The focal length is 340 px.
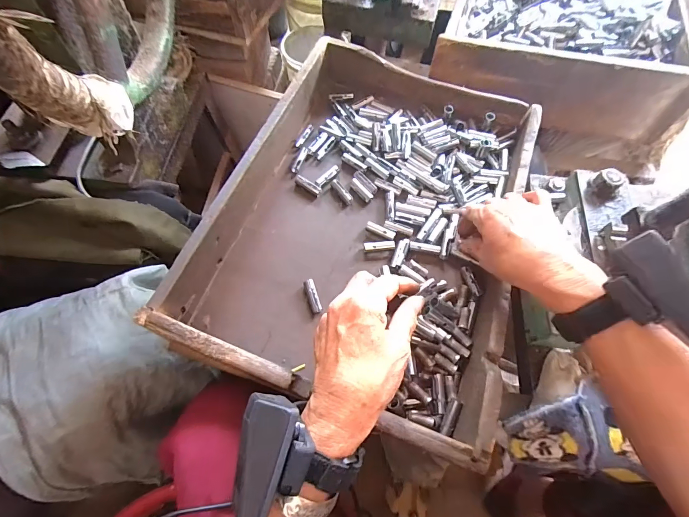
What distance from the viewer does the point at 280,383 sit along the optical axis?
0.279m

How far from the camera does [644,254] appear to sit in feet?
0.745

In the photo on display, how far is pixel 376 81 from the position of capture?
1.633ft

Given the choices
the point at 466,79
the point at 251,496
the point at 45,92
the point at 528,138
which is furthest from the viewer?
the point at 466,79

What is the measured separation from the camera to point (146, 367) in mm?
364

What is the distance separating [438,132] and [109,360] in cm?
48.0

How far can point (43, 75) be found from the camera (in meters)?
0.263

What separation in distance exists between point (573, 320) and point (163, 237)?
488mm

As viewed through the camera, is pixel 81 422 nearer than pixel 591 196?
Yes

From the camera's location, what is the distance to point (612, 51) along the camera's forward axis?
19.87 inches

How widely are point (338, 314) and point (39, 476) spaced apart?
0.342m

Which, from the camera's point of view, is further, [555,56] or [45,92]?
[555,56]

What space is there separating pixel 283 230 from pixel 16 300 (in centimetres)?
60.5

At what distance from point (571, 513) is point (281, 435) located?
1.753 feet

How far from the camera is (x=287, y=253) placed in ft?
1.332

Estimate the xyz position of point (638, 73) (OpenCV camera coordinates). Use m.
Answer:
(0.395, -0.249, 0.452)

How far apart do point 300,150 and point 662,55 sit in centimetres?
55.2

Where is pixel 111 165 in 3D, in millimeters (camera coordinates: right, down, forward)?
(-327, -131, 471)

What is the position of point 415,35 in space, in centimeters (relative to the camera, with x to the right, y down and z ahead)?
(14.0, -44.1, 66.4)

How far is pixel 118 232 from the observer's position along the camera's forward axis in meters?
0.450

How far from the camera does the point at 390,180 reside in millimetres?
447

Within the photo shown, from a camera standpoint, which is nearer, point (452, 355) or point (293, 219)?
point (452, 355)

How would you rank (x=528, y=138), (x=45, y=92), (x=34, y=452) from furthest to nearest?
(x=528, y=138), (x=34, y=452), (x=45, y=92)
